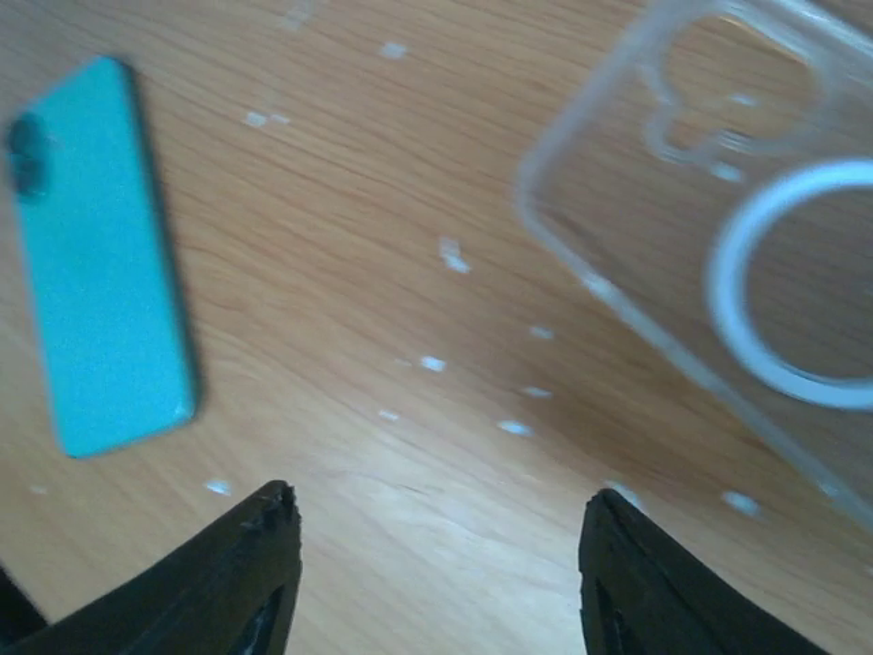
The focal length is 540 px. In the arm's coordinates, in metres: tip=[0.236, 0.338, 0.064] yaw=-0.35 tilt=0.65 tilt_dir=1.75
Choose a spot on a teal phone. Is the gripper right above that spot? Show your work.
Teal phone: at (98, 259)
Spot straight below the gripper: (517, 455)
Gap right in the picture ≈ -0.156 m
Gap up in the picture ≈ 0.065 m
Picture right, in the arm's axes = (cos(yaw), sin(yaw)) = (cos(-0.35), sin(-0.35)) = (0.939, -0.343)
Picture up, in the arm's axes = (-sin(yaw), cos(yaw)) = (0.343, 0.939)
Move = gap right × picture right + gap up × picture up = -0.156 × (0.939, -0.343) + 0.065 × (0.343, 0.939) = (-0.124, 0.115) m
Goal = tip + move = (0.236, 0.338) + (-0.124, 0.115) = (0.112, 0.453) m
Length of the move = √((-0.124)² + 0.115²) = 0.169 m
Lined up (within 0.02 m)? 0.169 ≥ 0.02, so no
